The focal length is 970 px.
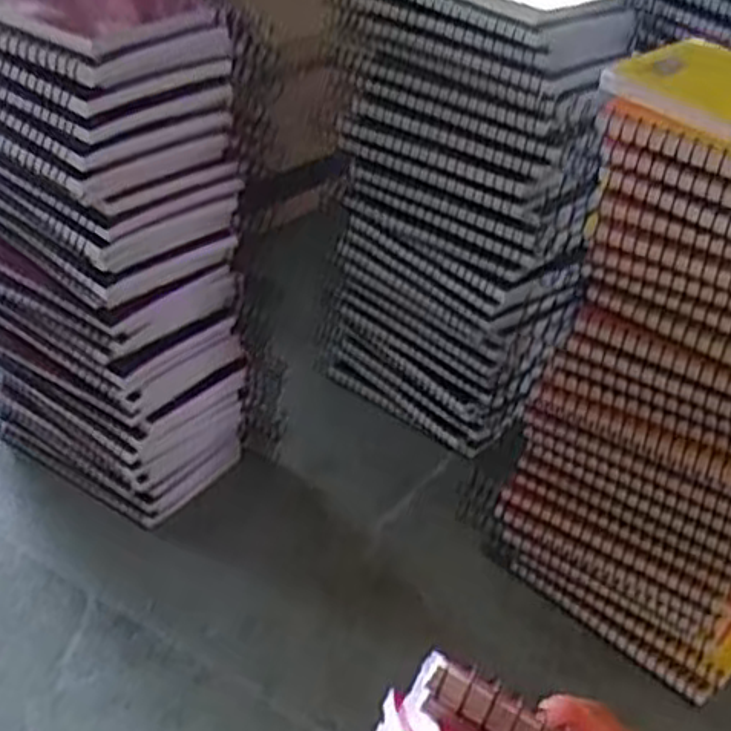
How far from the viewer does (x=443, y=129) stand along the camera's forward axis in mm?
551

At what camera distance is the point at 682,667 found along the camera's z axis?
0.508m

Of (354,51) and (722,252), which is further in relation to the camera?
(354,51)

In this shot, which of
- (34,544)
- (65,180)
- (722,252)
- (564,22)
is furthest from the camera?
(34,544)

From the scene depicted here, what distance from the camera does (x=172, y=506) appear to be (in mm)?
591

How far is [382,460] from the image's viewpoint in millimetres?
640

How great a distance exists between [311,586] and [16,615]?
0.161 m

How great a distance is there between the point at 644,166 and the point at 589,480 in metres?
0.172

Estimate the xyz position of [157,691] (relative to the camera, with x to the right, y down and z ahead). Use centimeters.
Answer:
(-10.7, 16.7, 49.4)

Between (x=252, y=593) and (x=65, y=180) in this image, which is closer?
(x=65, y=180)

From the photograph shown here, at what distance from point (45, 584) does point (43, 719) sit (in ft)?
0.288

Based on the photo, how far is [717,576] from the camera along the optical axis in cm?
47.3

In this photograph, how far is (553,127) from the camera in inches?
19.83

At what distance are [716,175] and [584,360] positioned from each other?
4.32 inches

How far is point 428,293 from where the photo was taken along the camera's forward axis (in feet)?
1.967

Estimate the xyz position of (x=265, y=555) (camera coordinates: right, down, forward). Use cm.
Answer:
(-5.9, 11.2, 57.1)

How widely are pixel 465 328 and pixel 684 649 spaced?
0.220 metres

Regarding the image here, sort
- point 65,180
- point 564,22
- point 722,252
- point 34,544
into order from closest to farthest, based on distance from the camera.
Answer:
point 722,252
point 65,180
point 564,22
point 34,544

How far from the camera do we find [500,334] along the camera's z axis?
0.566 m

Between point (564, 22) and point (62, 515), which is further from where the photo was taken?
point (62, 515)

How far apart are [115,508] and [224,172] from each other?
8.78 inches

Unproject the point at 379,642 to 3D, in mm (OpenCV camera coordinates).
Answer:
(8, 153, 528)

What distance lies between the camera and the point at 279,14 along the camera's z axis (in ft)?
2.359
